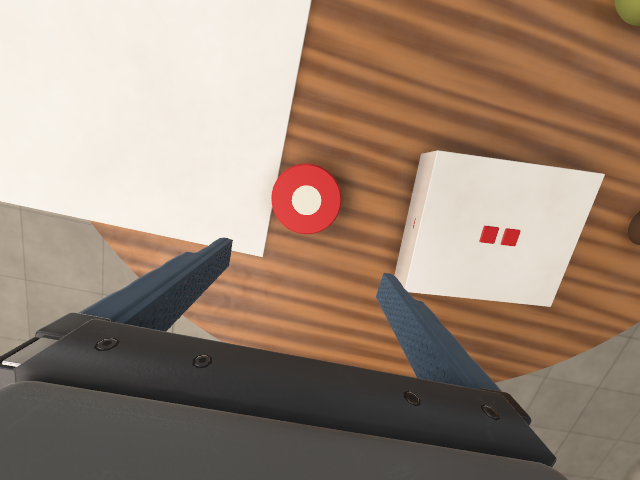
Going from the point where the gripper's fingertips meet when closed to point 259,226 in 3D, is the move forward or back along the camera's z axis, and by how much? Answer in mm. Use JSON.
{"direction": "forward", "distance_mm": 243}

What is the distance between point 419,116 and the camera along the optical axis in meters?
0.413

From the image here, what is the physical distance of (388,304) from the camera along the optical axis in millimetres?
183

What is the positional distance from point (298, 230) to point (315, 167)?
0.346 ft

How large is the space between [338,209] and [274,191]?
10.8 cm

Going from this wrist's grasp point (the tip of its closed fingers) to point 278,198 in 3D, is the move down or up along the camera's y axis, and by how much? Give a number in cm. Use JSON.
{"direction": "up", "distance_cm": 9.2}

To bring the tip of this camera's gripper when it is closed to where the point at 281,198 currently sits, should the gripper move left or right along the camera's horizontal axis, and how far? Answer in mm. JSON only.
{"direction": "left", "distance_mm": 51}

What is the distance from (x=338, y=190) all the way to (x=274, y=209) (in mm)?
109

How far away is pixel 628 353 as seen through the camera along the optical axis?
1.497 m

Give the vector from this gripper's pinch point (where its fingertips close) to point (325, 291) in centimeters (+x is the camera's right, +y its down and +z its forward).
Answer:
(2.2, 8.0, 28.5)

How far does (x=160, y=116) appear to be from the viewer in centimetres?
39.8

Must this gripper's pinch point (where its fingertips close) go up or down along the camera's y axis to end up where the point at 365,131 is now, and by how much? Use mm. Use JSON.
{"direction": "up", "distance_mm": 212}

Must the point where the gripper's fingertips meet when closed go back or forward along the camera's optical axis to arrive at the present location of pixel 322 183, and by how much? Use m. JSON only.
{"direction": "forward", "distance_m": 0.181}

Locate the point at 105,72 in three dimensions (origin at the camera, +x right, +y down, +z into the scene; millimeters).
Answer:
(-336, -263, 379)

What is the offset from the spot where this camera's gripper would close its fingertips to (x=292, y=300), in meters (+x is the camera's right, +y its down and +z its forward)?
(-0.045, 0.099, 0.288)

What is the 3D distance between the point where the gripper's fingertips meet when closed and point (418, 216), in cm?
27.7

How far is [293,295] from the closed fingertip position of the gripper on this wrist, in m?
0.302

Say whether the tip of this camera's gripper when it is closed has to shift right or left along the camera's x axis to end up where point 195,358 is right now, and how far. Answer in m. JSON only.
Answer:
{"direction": "left", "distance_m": 0.022}

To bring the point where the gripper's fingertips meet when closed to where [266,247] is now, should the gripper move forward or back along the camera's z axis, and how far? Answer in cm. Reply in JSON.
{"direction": "forward", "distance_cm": 25.8}

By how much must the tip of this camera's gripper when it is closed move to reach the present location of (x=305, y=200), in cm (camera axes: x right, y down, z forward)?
(-1.3, -8.9, 18.8)
